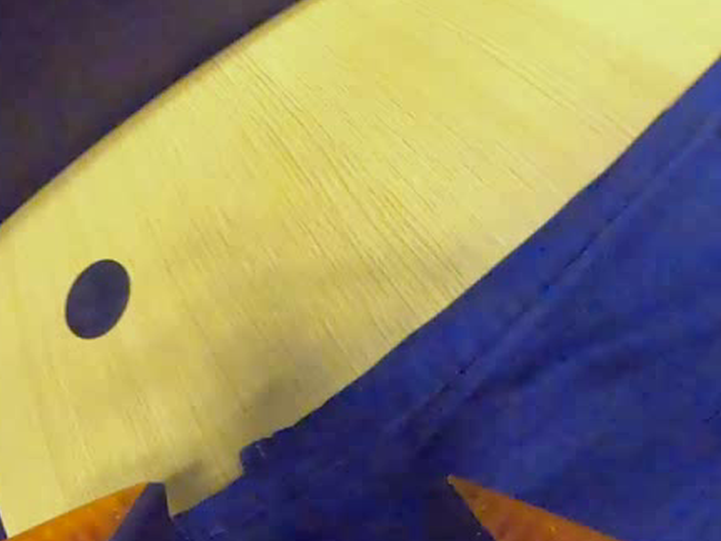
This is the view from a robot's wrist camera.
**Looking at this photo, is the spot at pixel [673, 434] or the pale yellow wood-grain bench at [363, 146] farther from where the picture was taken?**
It's the pale yellow wood-grain bench at [363, 146].

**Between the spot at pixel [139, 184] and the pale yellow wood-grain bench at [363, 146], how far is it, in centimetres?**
Best guess: 14.2 cm.

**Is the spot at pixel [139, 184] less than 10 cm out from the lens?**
no

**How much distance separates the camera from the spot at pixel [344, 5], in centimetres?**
That's 32.0 cm.

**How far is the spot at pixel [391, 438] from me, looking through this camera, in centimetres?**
About 20.9 cm from the camera.

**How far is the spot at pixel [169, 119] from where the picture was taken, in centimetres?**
It's about 31.8 cm away.

